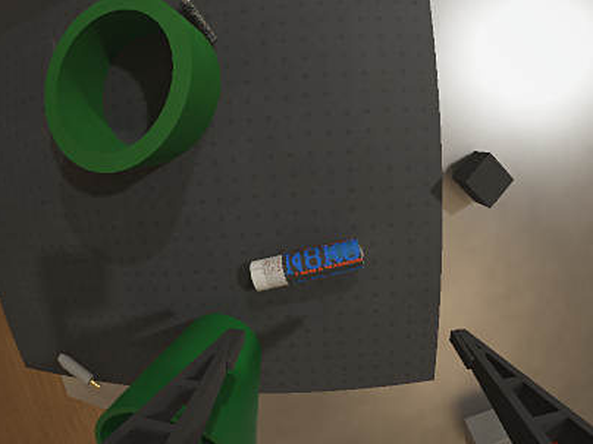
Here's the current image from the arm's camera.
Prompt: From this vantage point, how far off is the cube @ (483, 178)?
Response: Around 17.6 cm

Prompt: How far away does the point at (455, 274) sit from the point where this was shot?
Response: Around 21.3 cm

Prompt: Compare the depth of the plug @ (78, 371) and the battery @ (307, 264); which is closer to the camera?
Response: The battery

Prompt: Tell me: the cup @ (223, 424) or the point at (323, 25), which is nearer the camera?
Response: The cup @ (223, 424)

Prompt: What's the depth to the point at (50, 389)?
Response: Around 150.8 cm

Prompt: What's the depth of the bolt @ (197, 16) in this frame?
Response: Around 18.0 cm

